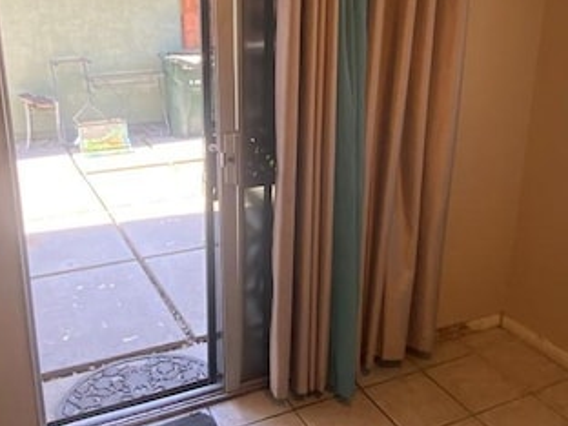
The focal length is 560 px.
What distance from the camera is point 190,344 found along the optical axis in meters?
2.60

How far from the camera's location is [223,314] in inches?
82.4

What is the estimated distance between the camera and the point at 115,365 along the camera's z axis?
244 cm

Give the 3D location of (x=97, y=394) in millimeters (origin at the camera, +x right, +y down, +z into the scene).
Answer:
(-748, 714, 2259)

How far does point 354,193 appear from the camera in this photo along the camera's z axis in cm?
195

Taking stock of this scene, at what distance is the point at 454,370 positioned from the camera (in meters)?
2.46

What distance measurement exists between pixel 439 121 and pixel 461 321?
1.08 m

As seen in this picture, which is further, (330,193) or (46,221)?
(46,221)

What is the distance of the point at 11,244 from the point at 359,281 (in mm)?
1181

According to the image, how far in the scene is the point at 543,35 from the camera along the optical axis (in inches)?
90.1

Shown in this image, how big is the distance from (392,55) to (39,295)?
2199 mm

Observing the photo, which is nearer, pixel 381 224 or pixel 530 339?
pixel 381 224

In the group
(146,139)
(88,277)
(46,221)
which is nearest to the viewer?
(88,277)

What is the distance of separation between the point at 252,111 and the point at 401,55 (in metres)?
0.56

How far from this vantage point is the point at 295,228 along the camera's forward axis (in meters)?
1.94

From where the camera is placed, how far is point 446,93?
204 centimetres

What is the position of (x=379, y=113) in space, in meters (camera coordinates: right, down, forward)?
(0.34, -0.37, 2.01)

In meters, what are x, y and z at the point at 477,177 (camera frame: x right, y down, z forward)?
(0.83, -0.16, 2.43)

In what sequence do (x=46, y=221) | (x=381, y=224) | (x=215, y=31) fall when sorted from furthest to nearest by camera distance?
(x=46, y=221) > (x=381, y=224) > (x=215, y=31)

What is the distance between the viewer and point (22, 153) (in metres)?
5.82

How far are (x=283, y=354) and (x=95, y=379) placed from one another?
32.8 inches

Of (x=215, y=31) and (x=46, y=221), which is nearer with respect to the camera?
(x=215, y=31)

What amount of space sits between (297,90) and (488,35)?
0.95m
